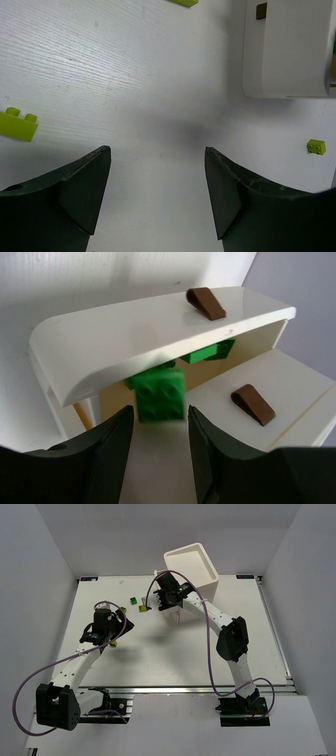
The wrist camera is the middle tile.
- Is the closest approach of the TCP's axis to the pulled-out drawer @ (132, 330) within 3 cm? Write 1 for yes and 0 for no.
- 0
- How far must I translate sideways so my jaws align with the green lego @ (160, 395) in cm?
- 0.1 cm right
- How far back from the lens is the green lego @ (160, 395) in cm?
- 13.9 cm
